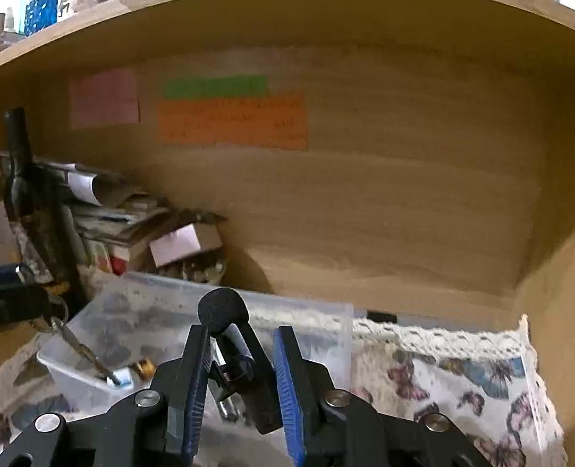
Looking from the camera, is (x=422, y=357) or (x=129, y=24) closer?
(x=129, y=24)

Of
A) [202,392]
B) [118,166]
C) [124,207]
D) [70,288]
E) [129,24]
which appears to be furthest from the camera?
[118,166]

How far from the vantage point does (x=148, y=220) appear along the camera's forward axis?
39.8cm

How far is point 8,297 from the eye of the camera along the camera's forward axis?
106 millimetres

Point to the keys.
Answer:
(83, 348)

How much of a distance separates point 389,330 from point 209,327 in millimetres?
309

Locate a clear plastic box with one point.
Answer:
(302, 317)

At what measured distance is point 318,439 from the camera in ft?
0.222

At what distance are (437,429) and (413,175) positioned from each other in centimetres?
34.8

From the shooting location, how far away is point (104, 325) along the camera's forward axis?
0.354 meters

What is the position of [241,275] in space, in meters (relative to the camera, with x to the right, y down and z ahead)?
(-0.067, 0.062, 0.477)

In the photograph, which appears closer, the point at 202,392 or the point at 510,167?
the point at 202,392

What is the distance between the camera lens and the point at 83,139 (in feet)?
1.470

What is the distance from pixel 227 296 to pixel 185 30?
0.797 feet

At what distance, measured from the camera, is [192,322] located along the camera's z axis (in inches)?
14.99

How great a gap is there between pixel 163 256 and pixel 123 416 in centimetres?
35.8

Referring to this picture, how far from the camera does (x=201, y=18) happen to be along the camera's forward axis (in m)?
0.210

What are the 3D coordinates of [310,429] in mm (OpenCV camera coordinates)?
(7, 47, 70)

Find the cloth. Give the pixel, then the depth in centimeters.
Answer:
(459, 382), 29.9 centimeters

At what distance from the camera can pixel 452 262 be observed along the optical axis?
0.398m
